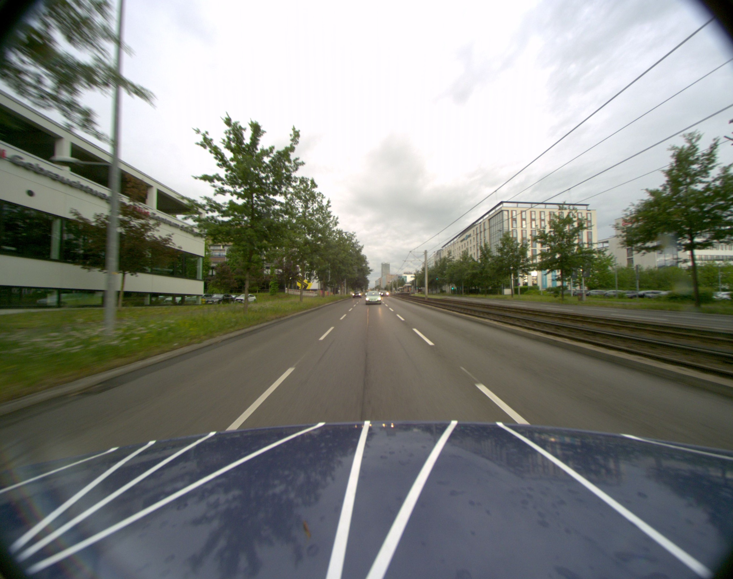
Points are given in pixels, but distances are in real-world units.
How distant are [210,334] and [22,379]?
180 inches

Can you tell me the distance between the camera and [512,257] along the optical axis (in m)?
41.8

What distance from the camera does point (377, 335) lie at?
9.42 metres

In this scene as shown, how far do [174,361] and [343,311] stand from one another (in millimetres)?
14022

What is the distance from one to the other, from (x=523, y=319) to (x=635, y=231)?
14.9 metres

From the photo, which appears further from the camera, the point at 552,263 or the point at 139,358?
the point at 552,263

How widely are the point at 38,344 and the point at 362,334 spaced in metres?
8.04

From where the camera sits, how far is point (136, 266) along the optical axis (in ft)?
47.1

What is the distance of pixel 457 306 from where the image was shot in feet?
76.7

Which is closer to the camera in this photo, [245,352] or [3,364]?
[3,364]

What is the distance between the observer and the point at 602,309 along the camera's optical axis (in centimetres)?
2125

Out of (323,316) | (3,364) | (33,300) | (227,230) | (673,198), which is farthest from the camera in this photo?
(33,300)

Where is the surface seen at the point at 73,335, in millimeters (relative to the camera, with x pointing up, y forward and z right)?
(-1110, 6607, -7558)

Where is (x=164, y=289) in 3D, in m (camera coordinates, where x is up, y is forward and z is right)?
(0.22, 21.69, -17.12)

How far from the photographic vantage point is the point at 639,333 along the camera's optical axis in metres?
8.89

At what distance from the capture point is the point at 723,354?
628 cm

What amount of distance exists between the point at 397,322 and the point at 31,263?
61.8ft

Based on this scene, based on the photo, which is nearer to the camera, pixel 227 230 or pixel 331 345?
pixel 331 345

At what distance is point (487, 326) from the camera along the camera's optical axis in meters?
10.2

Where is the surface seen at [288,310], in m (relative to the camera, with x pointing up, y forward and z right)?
(-1.22, 17.41, -5.36)

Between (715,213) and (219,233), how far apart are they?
1248 inches

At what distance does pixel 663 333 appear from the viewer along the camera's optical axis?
30.8 feet

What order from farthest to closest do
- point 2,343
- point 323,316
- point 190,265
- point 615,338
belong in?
1. point 190,265
2. point 323,316
3. point 615,338
4. point 2,343
